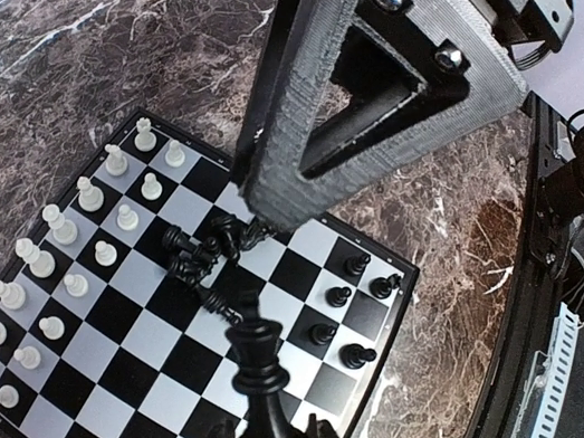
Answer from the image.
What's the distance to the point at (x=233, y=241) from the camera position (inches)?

roughly 10.6 in

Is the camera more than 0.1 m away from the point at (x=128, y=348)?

yes

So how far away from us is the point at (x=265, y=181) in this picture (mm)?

roughly 94 mm

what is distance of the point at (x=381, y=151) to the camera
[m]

roughly 0.094 m

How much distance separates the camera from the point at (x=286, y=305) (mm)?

roughly 272 mm

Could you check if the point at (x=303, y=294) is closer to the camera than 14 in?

yes

